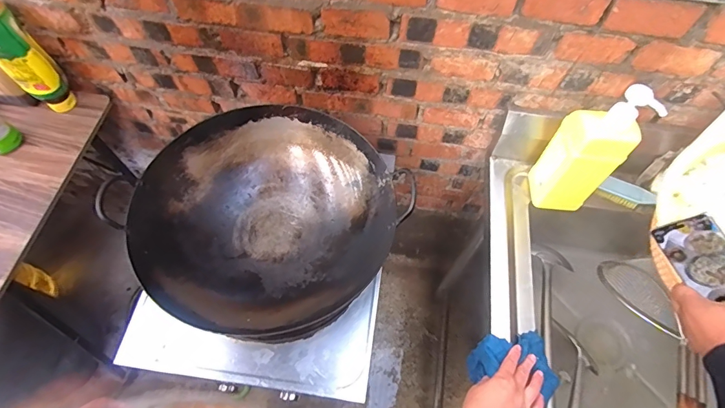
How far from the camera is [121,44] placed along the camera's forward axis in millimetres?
781

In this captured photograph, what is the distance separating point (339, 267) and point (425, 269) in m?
0.86

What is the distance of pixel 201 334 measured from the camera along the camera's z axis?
0.74 m

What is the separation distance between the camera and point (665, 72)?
25.49 inches

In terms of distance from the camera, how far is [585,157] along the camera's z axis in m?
0.64

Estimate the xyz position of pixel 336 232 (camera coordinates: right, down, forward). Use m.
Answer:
(-0.049, 0.055, 0.773)

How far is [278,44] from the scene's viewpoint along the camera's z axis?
72.4 cm

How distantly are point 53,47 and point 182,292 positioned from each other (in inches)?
23.63

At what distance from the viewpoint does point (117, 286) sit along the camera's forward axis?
1.47m

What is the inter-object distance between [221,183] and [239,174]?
0.04 meters

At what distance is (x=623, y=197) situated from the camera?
77.3cm

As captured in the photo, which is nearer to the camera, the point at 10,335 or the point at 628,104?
the point at 628,104

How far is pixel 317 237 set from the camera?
78.6 cm

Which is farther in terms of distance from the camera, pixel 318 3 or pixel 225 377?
pixel 225 377

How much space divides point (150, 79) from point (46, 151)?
274mm

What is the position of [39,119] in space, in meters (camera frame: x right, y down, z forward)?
(-0.719, -0.188, 0.895)

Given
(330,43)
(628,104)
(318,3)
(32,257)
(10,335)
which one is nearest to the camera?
(628,104)

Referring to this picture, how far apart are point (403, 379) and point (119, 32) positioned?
1260 millimetres

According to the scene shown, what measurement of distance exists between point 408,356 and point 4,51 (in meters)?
1.33

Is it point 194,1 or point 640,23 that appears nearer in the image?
point 640,23

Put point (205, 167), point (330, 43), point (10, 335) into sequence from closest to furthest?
point (330, 43), point (205, 167), point (10, 335)

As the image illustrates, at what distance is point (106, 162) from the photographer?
4.086ft

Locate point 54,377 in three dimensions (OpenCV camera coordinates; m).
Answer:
(-0.890, 0.503, 1.164)
